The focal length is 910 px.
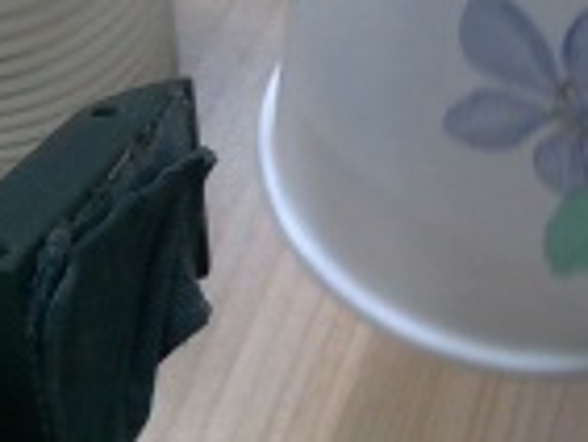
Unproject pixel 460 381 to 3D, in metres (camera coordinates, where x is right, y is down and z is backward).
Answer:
(0.035, 0.033, -0.188)

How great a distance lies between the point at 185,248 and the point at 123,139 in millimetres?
13

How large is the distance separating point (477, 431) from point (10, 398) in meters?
0.126

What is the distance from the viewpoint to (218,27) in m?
0.224

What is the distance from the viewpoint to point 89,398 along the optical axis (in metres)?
0.082

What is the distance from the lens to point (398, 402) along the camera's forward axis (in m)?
0.186

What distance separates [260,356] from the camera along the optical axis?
0.189m

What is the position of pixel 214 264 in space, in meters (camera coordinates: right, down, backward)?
(-0.016, 0.009, -0.197)

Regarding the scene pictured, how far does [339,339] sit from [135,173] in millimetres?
109

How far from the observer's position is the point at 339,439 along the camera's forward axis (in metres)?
0.183

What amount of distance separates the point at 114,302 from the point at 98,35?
3.90 inches

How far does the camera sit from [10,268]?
0.072 m

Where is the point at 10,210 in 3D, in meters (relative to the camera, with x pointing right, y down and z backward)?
(-0.023, -0.001, -0.079)

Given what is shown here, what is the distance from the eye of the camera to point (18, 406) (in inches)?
3.01

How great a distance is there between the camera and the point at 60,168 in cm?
8.6

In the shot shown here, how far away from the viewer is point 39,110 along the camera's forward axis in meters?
0.180
